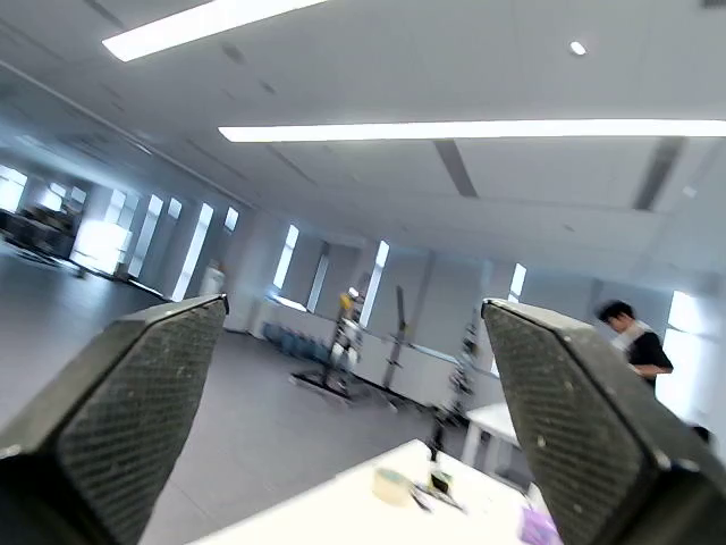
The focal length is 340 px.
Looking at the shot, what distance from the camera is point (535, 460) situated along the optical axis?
2.78 inches

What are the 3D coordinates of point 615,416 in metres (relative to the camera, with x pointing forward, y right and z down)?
(0.051, 0.037, 0.019)

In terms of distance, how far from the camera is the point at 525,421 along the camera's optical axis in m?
0.075

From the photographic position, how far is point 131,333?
0.064 meters

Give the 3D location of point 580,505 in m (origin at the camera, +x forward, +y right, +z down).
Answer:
(0.057, 0.036, 0.036)

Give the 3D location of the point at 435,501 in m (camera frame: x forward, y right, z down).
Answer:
(0.942, 0.197, 0.577)

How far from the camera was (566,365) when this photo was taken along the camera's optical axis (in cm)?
6.1

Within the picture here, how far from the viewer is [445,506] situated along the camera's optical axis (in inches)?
36.68

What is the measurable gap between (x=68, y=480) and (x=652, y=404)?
84 mm

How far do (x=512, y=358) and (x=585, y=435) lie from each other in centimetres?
2.6

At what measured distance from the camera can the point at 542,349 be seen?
69 millimetres

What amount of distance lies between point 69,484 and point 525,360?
8.1 cm

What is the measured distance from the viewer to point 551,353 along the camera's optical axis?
65 millimetres

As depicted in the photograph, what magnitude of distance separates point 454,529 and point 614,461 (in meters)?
0.979

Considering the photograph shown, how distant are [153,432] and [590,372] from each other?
0.080 meters

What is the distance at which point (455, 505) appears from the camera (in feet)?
3.112

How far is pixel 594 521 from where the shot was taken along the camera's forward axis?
0.054 meters
